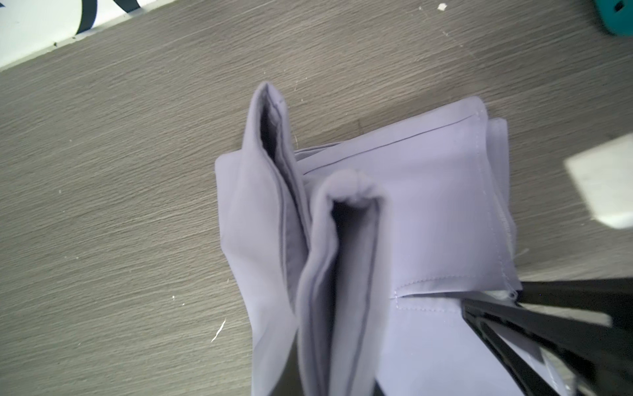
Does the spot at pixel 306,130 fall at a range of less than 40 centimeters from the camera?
Yes
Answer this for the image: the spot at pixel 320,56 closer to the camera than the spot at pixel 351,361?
No
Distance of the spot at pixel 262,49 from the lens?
23.0 centimeters
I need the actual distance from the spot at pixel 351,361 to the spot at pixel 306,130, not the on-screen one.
18.4 centimeters
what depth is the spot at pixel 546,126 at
18.8 centimeters
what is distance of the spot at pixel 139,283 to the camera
22.7 centimeters
